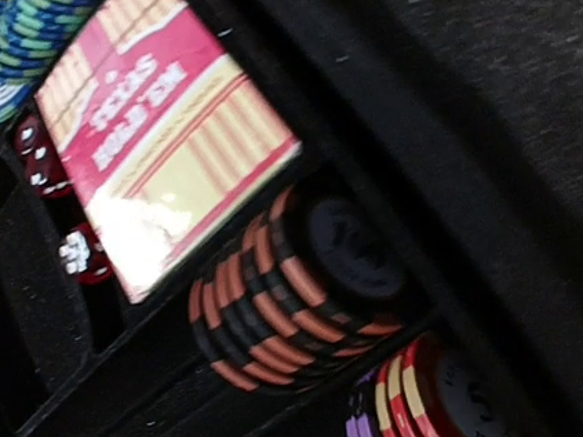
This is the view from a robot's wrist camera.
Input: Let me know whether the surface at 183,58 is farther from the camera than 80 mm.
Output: Yes.
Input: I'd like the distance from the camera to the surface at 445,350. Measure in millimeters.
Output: 87 mm.
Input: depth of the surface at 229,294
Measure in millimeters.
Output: 97 mm.
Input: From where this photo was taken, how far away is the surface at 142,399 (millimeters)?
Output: 147 mm.
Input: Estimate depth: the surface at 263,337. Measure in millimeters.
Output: 92 mm.
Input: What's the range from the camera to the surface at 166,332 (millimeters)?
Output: 132 mm.
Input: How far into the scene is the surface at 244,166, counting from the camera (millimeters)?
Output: 114 mm.
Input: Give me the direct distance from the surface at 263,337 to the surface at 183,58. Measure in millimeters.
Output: 79 mm.
